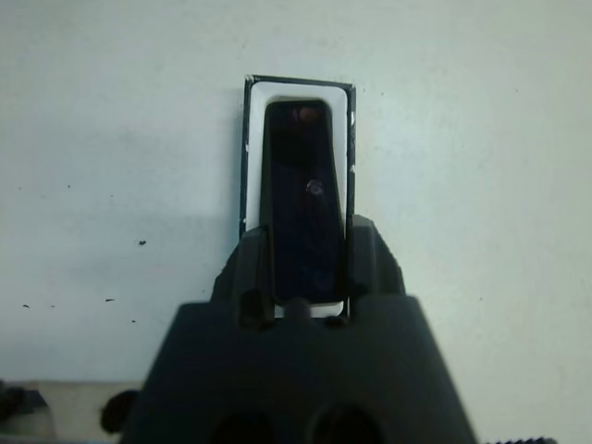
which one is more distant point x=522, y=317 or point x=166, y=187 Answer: Given point x=522, y=317 and point x=166, y=187, the farther one from the lens is point x=522, y=317.
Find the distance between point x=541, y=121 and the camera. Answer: The camera sees point x=541, y=121 at a depth of 16.4 cm.
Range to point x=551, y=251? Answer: The camera sees point x=551, y=251 at a depth of 16.1 cm.
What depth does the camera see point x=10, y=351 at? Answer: The estimated depth of point x=10, y=351 from the camera is 11.6 cm.
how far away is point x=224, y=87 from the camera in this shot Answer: The depth at point x=224, y=87 is 13.5 cm.
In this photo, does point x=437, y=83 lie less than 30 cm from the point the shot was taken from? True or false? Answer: True
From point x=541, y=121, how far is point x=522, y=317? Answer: The vector from point x=541, y=121 to point x=522, y=317 has a length of 11.8 cm.
